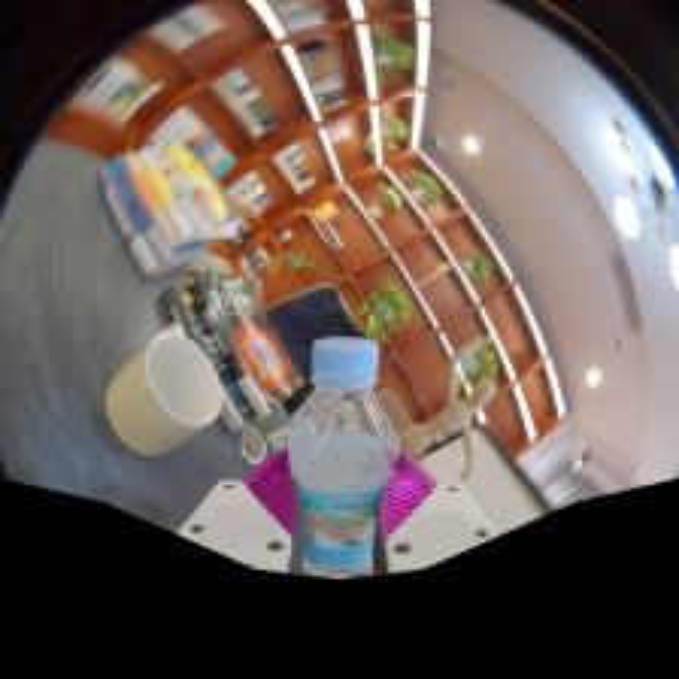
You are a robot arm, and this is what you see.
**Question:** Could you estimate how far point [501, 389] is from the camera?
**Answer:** 2.18 m.

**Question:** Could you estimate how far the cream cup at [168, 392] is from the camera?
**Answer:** 0.21 m.

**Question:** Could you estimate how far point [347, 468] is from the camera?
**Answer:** 0.09 m.

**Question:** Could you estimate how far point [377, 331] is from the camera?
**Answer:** 2.17 m.

